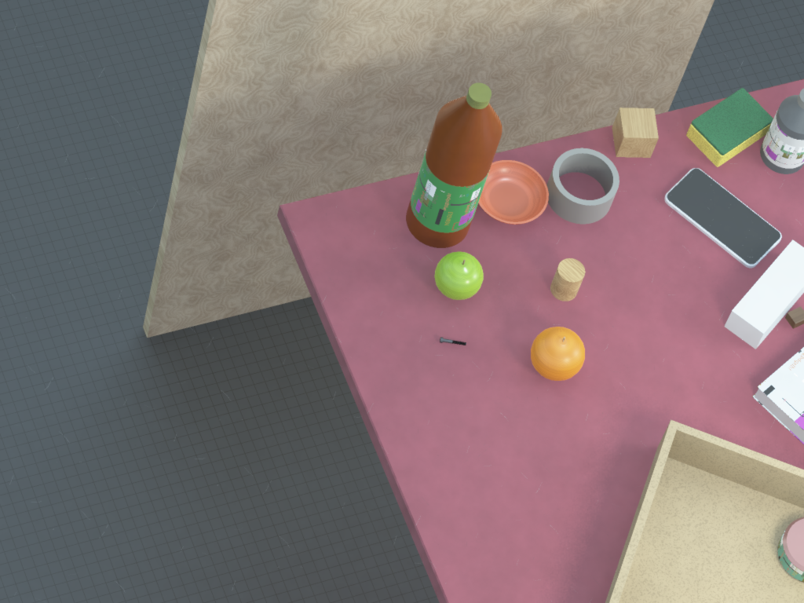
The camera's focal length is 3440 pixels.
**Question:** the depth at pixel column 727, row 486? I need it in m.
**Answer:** About 4.52 m

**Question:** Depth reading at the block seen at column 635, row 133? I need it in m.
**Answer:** About 4.73 m

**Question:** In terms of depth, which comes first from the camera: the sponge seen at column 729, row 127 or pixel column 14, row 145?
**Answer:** The sponge seen at column 729, row 127

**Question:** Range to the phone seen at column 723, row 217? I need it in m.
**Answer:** About 4.73 m

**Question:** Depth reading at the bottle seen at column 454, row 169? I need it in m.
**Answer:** About 4.48 m

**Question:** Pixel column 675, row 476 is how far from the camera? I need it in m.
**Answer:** About 4.52 m

